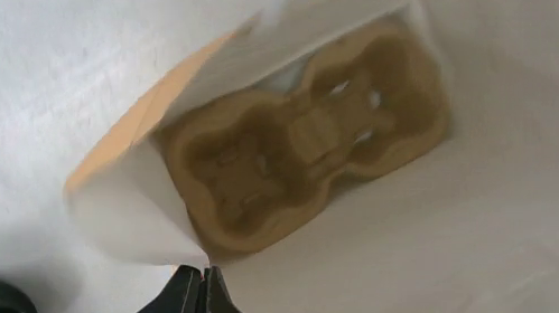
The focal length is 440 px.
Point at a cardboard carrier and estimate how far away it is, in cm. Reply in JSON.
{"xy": [366, 154], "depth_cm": 35.0}
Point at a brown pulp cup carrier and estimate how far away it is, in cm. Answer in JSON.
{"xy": [257, 158], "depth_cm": 35.1}
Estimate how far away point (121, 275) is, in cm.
40.8
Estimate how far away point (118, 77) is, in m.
0.358
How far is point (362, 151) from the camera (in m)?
0.351
